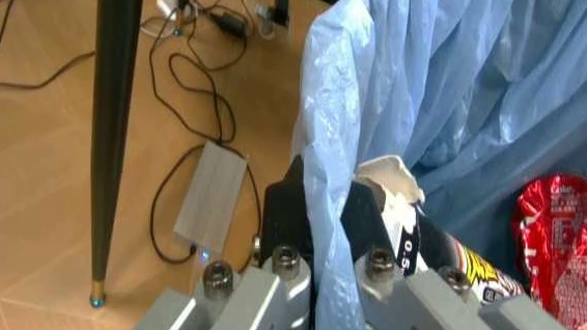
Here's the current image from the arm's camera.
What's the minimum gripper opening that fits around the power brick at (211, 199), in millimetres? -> 129 mm
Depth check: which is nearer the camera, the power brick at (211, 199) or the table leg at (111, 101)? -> the table leg
